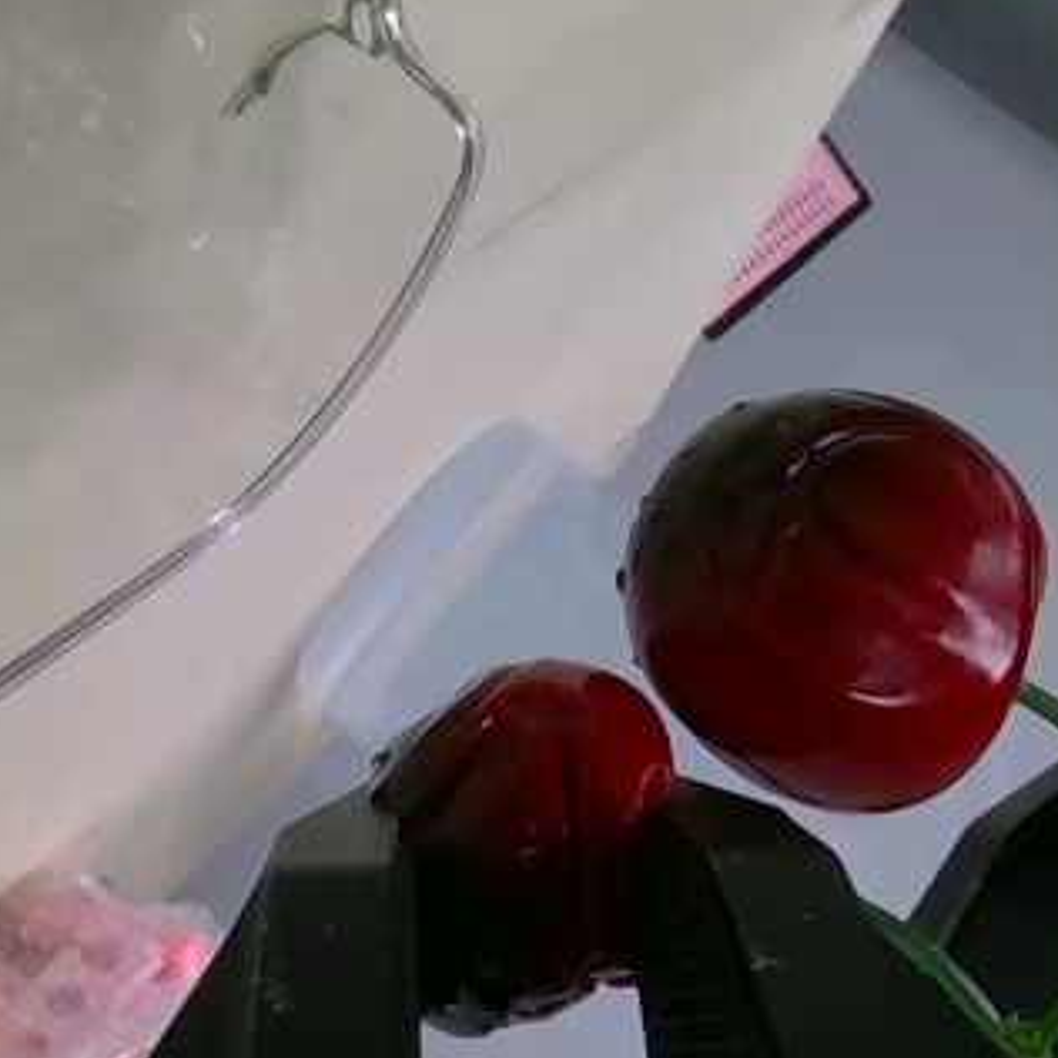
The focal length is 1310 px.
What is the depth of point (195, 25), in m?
0.216
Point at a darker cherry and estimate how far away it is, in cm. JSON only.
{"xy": [530, 828], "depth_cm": 8.9}
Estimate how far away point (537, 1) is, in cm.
30.8
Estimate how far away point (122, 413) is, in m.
0.282
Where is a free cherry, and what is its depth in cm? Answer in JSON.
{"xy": [835, 590], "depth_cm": 8.6}
